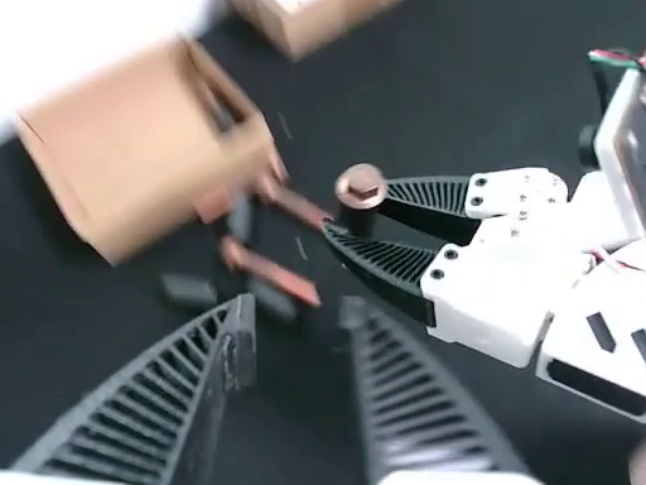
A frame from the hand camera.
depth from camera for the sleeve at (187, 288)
about 15.6 in
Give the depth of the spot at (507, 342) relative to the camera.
about 8.0 in
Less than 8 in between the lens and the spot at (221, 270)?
no
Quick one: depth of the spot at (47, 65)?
about 19.2 in
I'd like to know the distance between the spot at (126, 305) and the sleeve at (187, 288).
about 1.9 in
